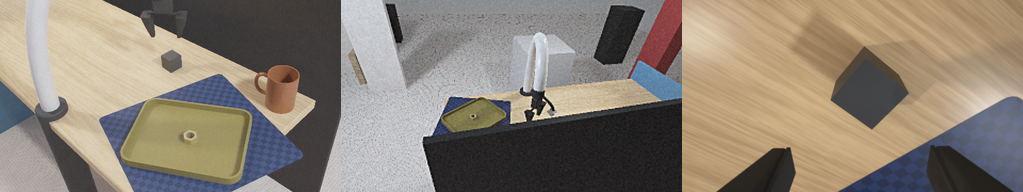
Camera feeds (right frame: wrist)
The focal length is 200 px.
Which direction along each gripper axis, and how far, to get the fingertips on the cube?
right by 0.7 centimetres, up by 0.9 centimetres and forward by 6.8 centimetres

